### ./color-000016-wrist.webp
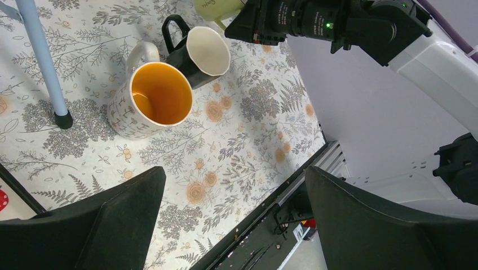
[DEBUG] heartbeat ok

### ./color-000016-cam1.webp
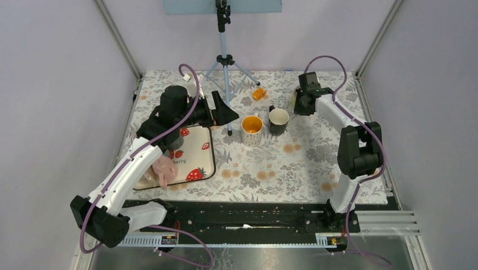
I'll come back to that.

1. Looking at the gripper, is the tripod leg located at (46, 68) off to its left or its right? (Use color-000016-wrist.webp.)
Left.
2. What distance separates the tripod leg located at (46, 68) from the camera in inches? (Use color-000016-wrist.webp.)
10.1 inches.
